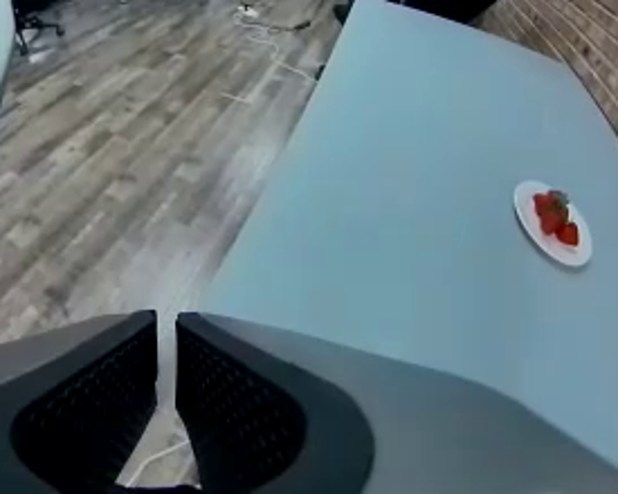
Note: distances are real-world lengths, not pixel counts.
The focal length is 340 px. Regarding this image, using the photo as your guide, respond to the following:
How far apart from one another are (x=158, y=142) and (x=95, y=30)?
1.407 m

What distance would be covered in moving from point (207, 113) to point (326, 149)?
4.377 ft

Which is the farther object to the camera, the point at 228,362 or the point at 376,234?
the point at 376,234

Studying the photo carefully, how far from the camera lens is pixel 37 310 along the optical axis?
2.982 ft

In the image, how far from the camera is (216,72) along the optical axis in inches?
71.18

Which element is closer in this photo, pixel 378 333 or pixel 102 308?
pixel 378 333

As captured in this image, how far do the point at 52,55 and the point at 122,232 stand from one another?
1568 mm

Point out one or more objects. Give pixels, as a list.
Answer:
- plate [529, 209]

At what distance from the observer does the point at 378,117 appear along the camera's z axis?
57.4 centimetres

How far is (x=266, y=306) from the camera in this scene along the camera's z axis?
35.5 cm

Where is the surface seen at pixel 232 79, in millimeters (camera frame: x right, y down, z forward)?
(-396, -964, 1810)

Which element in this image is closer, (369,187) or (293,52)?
(369,187)

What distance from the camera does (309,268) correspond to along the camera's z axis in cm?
39.1

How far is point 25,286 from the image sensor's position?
0.925 meters

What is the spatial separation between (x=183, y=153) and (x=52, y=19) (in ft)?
6.556

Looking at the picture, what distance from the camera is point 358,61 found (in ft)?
2.238

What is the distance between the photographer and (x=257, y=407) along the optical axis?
0.084m

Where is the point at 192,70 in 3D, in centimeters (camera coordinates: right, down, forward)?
(-64.5, -104.3, 177.5)
